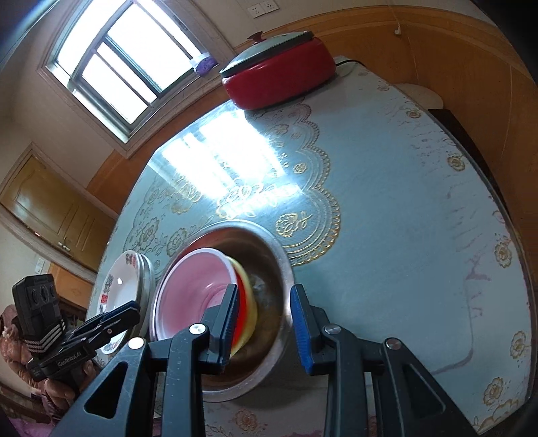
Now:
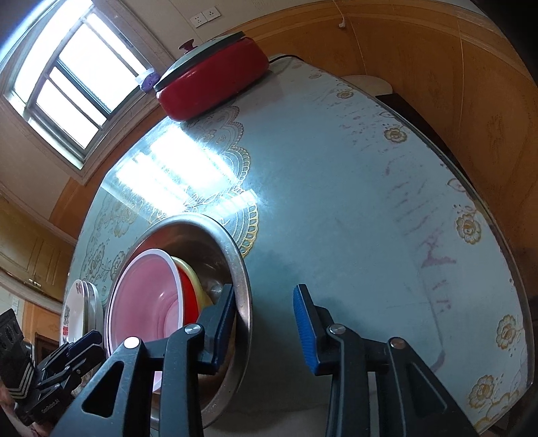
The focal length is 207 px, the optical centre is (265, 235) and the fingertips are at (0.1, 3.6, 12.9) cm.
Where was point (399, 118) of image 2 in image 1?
[459, 147]
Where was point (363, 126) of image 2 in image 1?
[430, 150]
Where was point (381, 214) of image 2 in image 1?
[441, 231]
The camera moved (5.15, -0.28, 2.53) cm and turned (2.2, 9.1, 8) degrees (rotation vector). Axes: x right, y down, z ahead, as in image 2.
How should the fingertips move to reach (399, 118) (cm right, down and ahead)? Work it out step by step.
Same point in image 1: (459, 147)
Lens distortion: too large to triangulate
Estimated depth ≈ 18.4 cm
Right of the camera ≈ 16.5 cm
Down from the camera ≈ -14.4 cm
From the fingertips = (right, down, depth) - fingertips = (16.5, -14.4, 18.4) - (0.1, 3.6, 12.9) = (16.4, -18.0, 5.5) cm
Would closing now pinch that exact spot? no
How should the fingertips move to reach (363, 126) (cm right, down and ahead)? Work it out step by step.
Same point in image 1: (430, 150)
Lens distortion: too large to triangulate
Estimated depth ≈ 20.2 cm
Right of the camera ≈ 11.8 cm
Down from the camera ≈ -13.0 cm
From the fingertips = (right, down, depth) - fingertips = (11.8, -13.0, 20.2) - (0.1, 3.6, 12.9) = (11.7, -16.6, 7.3) cm
Would closing now pinch that exact spot? no
